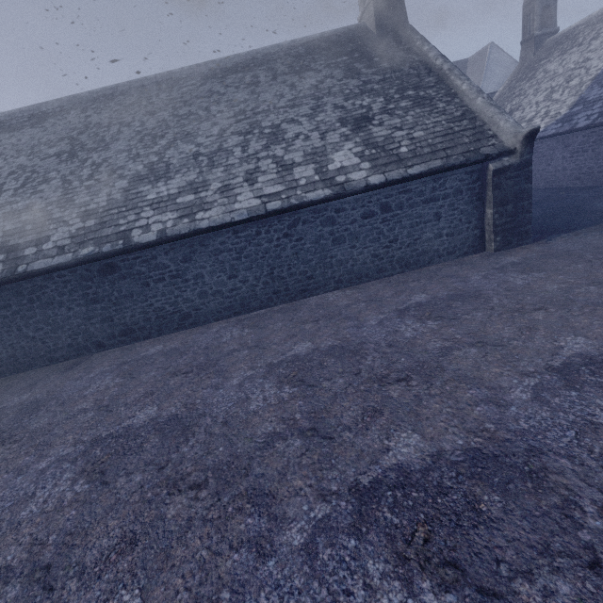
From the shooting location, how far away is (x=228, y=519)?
336 cm

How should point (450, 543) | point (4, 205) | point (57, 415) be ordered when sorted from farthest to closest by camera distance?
point (4, 205), point (57, 415), point (450, 543)

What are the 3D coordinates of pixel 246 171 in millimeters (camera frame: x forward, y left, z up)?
(9406, 1720, 4042)

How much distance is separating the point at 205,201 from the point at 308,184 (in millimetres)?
3105

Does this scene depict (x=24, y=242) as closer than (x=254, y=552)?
No

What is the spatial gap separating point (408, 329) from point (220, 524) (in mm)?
4722

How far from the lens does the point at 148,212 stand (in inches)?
356

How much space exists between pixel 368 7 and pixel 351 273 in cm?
1155

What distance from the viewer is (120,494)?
406 centimetres

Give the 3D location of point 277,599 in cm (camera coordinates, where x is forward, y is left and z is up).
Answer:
(259, 21, -256)

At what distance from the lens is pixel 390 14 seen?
39.8 feet

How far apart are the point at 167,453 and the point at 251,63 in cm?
1442

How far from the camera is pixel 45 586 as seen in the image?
316 cm

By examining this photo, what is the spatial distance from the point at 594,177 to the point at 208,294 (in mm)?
19502

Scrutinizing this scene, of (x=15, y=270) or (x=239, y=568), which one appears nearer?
(x=239, y=568)

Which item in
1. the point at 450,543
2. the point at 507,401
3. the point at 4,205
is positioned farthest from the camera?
the point at 4,205

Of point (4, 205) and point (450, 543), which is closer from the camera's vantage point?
point (450, 543)

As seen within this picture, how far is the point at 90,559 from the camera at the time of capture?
3316mm

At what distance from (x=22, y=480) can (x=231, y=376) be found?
3565 millimetres

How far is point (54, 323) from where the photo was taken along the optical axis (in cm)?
914

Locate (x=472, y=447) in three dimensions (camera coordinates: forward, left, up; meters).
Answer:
(3.48, -1.97, -1.68)

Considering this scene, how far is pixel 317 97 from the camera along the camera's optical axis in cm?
1075

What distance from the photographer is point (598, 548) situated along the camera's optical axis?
240 cm
